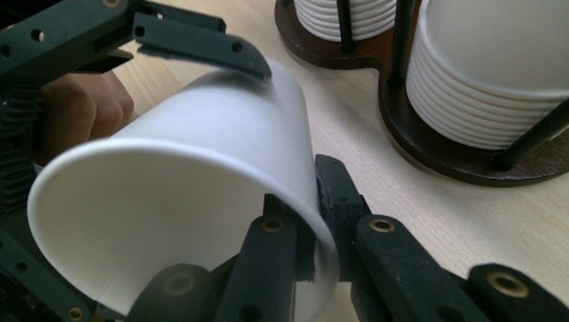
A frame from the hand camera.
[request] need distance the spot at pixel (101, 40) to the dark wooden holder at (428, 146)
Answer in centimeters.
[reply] Somewhere around 14.2cm.
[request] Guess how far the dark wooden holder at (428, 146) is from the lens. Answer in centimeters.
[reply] Around 14.3cm.
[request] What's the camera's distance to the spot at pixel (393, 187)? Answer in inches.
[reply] Depth: 5.9in.
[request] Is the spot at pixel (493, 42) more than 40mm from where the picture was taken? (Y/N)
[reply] Y
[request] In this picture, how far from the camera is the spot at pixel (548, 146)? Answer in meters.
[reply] The camera is 0.129m from the spot at pixel (548, 146).
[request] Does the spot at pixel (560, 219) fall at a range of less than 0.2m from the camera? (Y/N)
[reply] Y
